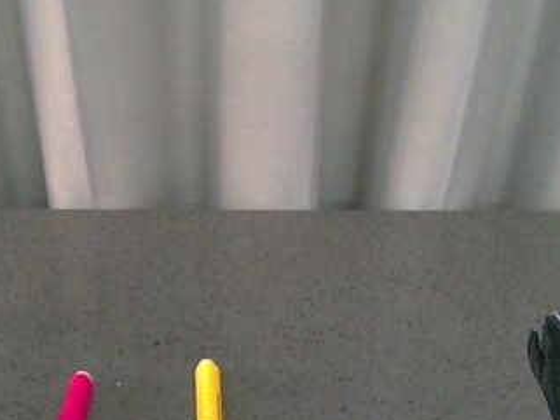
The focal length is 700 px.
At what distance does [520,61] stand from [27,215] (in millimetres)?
467

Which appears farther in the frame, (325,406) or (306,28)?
(306,28)

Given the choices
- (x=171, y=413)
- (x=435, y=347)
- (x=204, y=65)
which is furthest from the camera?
(x=204, y=65)

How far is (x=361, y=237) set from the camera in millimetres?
630

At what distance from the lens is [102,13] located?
539 mm

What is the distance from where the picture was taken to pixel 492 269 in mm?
603

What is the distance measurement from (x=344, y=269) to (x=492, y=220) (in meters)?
0.166

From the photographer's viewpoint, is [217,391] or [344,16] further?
[344,16]

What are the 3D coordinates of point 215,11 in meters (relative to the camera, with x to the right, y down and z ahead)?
(-0.054, -0.166, 0.571)

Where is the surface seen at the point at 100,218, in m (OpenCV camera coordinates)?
(-0.166, 0.008, 0.629)

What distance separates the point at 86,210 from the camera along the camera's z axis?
0.642m

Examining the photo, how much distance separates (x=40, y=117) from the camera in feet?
1.938

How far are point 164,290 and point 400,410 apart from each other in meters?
0.198

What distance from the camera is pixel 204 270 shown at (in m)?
0.572

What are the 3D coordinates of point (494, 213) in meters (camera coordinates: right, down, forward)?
(0.197, 0.002, 0.679)

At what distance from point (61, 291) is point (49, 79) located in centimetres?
18.0

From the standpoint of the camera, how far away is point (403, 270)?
0.591m

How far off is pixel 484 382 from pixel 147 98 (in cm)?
34.9

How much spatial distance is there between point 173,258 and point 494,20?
0.330 metres

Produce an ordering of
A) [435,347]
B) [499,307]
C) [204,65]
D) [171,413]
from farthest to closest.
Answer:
[204,65] > [499,307] > [435,347] > [171,413]

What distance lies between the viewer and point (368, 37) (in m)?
0.619

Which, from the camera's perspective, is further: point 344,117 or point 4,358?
point 344,117

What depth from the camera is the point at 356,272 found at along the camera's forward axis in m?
0.586
